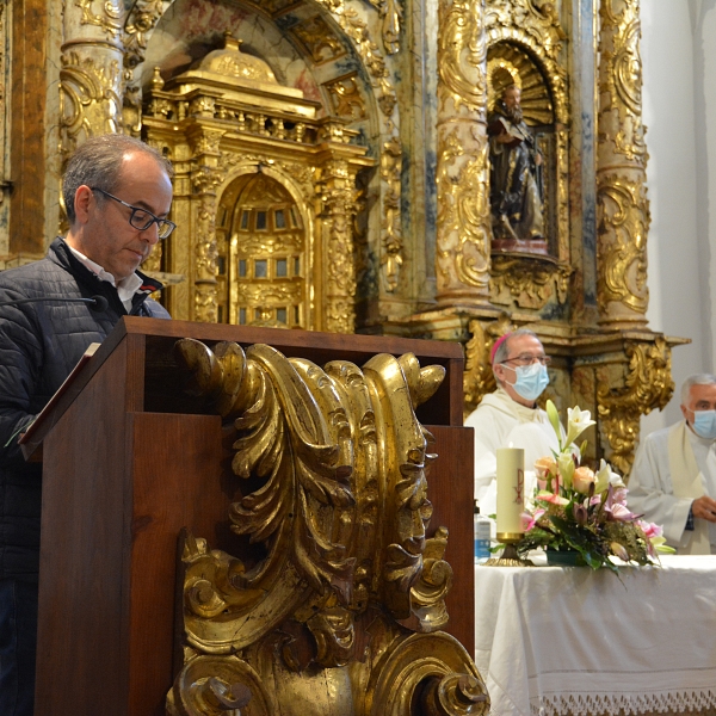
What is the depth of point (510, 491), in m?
3.68
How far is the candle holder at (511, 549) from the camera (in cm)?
367.8
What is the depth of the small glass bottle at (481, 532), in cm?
388.1
